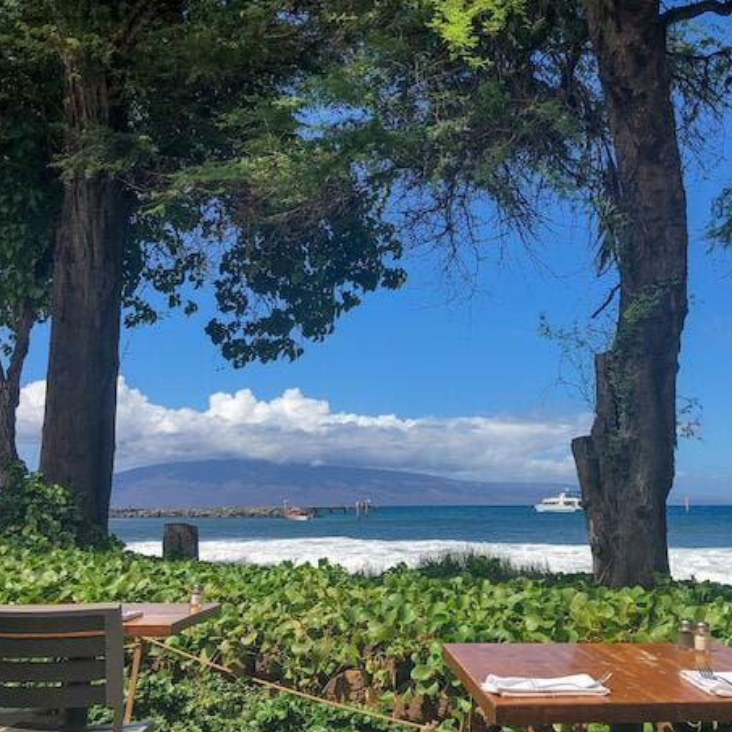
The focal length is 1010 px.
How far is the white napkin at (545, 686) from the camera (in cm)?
308.6
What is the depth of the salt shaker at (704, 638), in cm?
386.1
